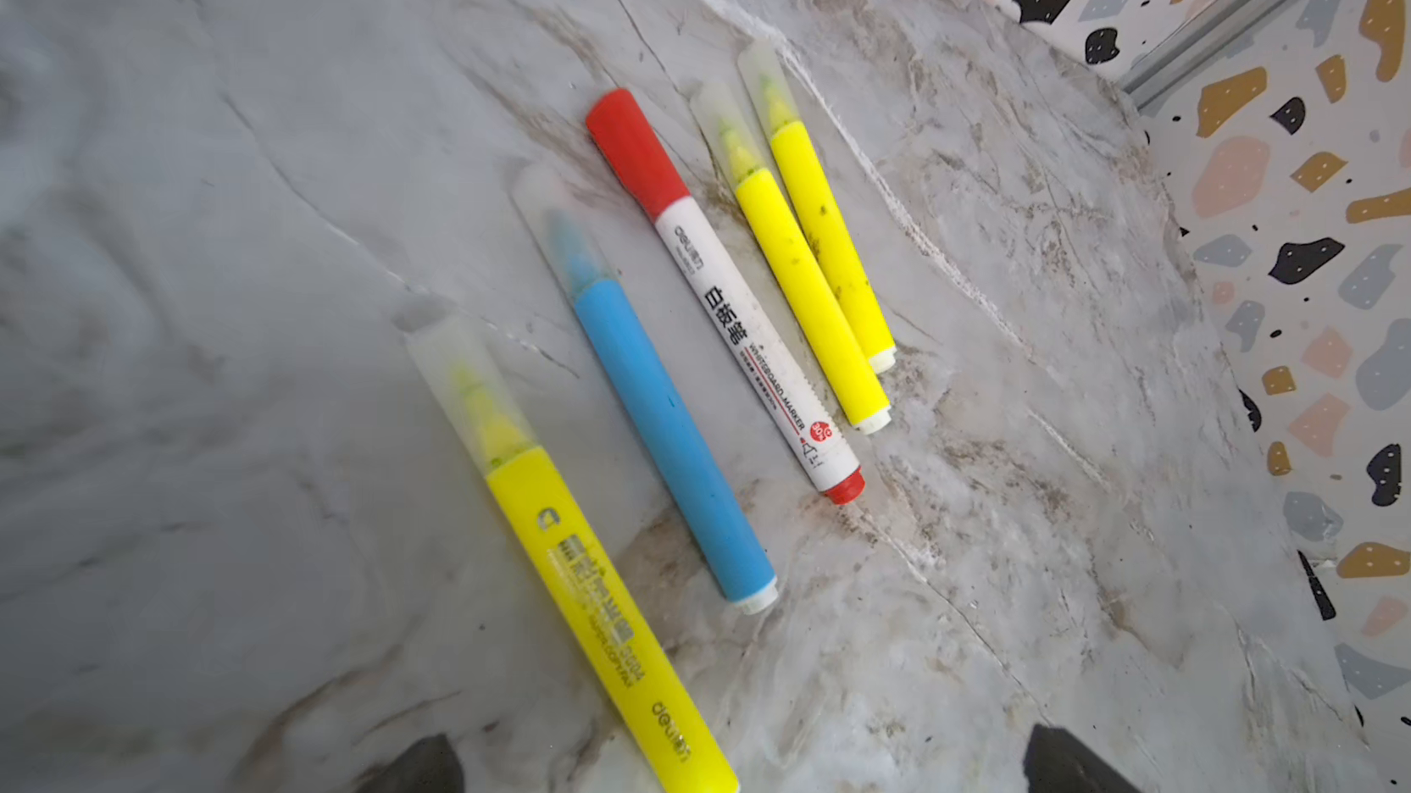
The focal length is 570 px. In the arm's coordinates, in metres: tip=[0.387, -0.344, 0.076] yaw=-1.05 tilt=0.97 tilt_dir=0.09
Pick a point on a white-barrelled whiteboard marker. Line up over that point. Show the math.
White-barrelled whiteboard marker: pixel (758, 343)
Spot straight below the gripper: (613, 751)
Offset right in the image ≈ 0.033 m
Offset up in the image ≈ 0.110 m
Image right, in the arm's axes = (cos(yaw), sin(yaw)) = (cos(-1.05), sin(-1.05)) = (0.498, -0.867)
Image up, in the arm's axes = (-sin(yaw), cos(yaw)) = (0.867, 0.498)
Move = offset right · image right + offset up · image up = 0.033 · (0.498, -0.867) + 0.110 · (0.867, 0.498) = (0.112, 0.026) m
Goal = tip + move = (0.387, -0.344) + (0.112, 0.026) = (0.499, -0.318) m
Length of the move = √(0.112² + 0.026²) = 0.115 m
Lined up before the move (within 0.02 m)? 0.115 ≥ 0.02, so no
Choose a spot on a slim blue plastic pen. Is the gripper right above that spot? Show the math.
Slim blue plastic pen: pixel (664, 432)
Spot straight below the gripper: (613, 751)
Offset right in the image ≈ 0.004 m
Offset up in the image ≈ 0.076 m
Image right, in the arm's axes = (cos(yaw), sin(yaw)) = (cos(-1.05), sin(-1.05)) = (0.498, -0.867)
Image up, in the arm's axes = (-sin(yaw), cos(yaw)) = (0.867, 0.498)
Move = offset right · image right + offset up · image up = 0.004 · (0.498, -0.867) + 0.076 · (0.867, 0.498) = (0.068, 0.034) m
Goal = tip + move = (0.387, -0.344) + (0.068, 0.034) = (0.455, -0.310) m
Length of the move = √(0.068² + 0.034²) = 0.076 m
Lined up (within 0.02 m)? 0.076 ≥ 0.02, so no
